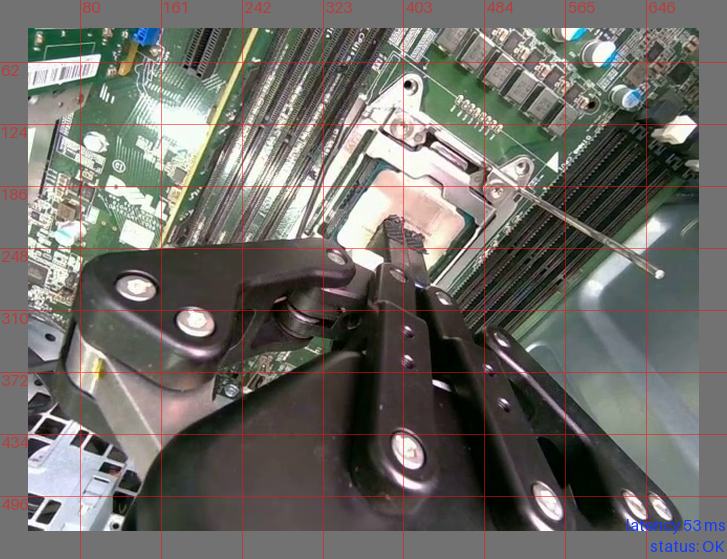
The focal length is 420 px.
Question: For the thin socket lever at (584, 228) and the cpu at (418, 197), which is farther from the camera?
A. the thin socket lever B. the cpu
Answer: B.

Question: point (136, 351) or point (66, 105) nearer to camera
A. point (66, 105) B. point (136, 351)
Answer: B.

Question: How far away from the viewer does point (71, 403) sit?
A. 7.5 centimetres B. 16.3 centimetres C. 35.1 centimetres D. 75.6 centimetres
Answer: A.

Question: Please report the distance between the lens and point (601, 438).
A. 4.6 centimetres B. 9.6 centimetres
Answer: B.

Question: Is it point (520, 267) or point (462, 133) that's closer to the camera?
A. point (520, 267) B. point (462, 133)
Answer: B.

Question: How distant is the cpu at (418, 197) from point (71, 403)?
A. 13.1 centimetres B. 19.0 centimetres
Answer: A.

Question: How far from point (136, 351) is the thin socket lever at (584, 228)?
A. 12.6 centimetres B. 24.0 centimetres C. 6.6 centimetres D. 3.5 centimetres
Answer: A.

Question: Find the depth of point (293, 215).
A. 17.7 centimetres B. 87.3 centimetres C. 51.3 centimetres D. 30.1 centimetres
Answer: A.

